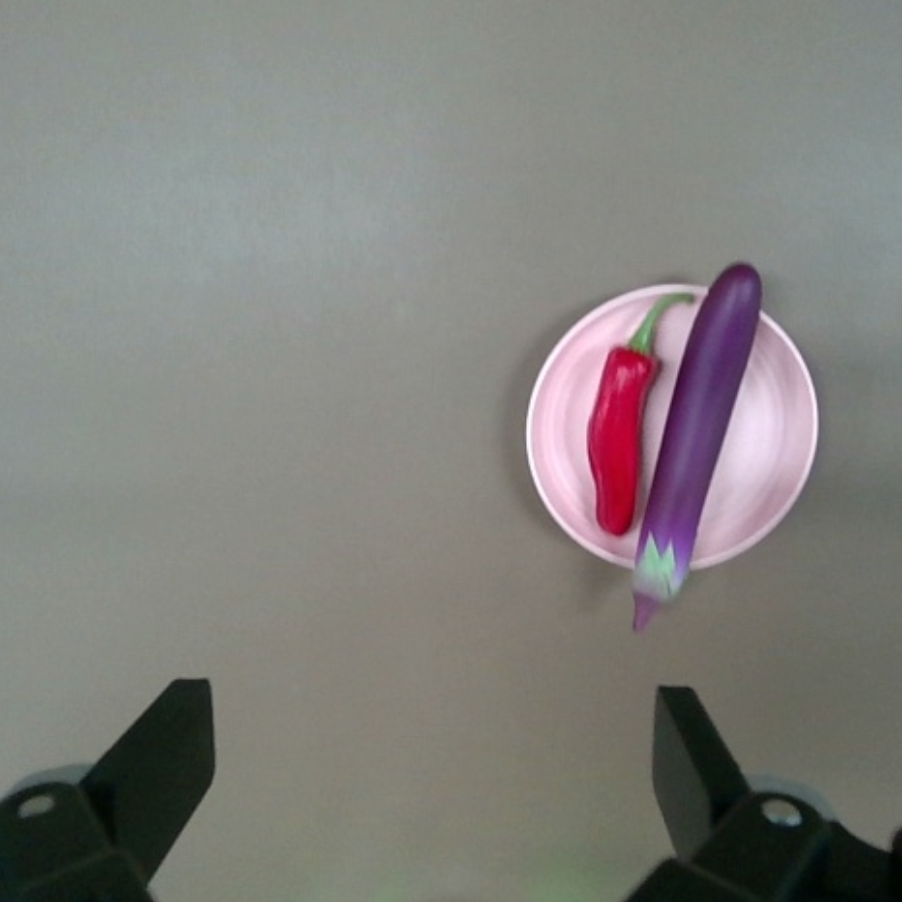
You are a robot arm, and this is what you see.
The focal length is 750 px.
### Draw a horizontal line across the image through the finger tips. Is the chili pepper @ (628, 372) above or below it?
In the image, the chili pepper @ (628, 372) is above the finger tips.

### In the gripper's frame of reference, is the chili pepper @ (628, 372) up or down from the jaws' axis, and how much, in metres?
Go 0.082 metres up.

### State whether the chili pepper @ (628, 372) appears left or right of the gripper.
The chili pepper @ (628, 372)? right.

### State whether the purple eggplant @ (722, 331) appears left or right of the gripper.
The purple eggplant @ (722, 331)? right.

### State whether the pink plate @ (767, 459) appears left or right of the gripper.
The pink plate @ (767, 459)? right.

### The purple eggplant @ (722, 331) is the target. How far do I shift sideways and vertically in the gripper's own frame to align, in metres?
You'd move 0.159 metres right and 0.107 metres up.

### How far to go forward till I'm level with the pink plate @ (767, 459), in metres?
Around 0.367 metres forward.

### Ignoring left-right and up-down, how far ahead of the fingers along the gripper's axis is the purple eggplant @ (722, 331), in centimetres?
Still 31.1 centimetres.

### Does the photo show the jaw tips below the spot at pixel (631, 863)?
No.

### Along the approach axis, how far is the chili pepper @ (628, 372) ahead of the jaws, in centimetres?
33.5 centimetres more.

